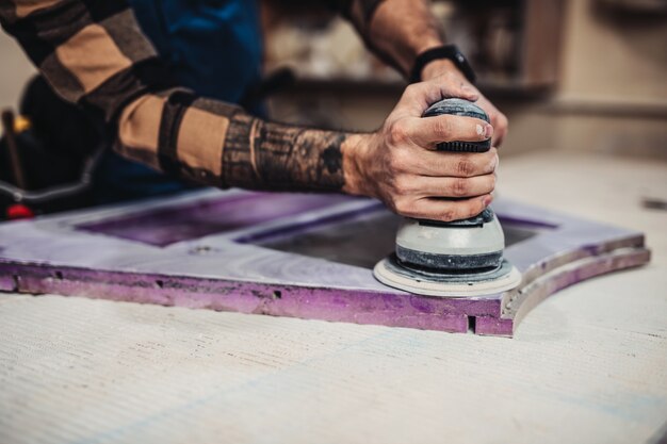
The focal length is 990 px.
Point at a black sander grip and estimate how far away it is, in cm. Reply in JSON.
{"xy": [460, 147], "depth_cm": 96.8}
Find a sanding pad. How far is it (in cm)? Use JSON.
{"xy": [446, 280], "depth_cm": 97.9}
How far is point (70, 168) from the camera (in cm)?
149.8
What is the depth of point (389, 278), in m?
1.00
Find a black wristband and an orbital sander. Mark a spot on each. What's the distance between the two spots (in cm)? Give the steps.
Black wristband: pixel (442, 54), depth ≈ 128.8 cm
Orbital sander: pixel (450, 241), depth ≈ 97.6 cm
Offset across the image ≈ 23.7 cm
Depth offset = 128.8 - 97.6 = 31.2 cm
Total distance = sqrt(offset across the image^2 + depth offset^2) = sqrt(23.7^2 + 31.2^2) = 39.2 cm
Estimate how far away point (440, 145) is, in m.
0.97
